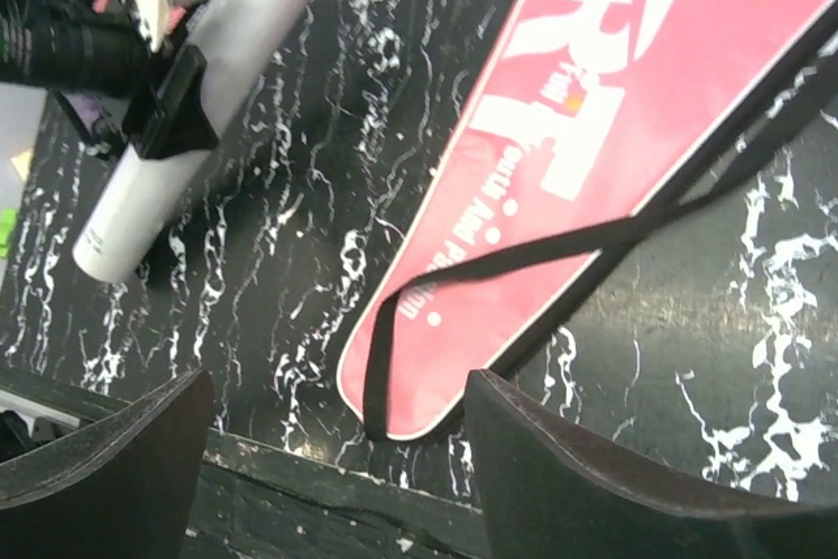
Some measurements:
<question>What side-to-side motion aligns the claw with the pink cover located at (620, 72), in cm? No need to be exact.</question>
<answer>Close to 20 centimeters to the right.</answer>
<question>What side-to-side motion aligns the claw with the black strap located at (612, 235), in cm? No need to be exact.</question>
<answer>Close to 18 centimeters to the right.</answer>
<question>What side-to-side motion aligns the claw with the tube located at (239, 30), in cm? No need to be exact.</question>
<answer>Close to 8 centimeters to the left.</answer>
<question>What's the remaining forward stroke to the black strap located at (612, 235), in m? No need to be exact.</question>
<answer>Roughly 0.20 meters ahead of the tips.</answer>
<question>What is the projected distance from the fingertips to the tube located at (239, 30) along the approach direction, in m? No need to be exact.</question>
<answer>About 0.39 meters.</answer>
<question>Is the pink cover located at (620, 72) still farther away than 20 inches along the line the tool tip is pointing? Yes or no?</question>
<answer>No.</answer>
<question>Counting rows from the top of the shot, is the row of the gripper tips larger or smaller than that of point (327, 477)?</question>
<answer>The row number is smaller for the gripper tips.</answer>
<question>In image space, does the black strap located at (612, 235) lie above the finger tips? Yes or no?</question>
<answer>Yes.</answer>
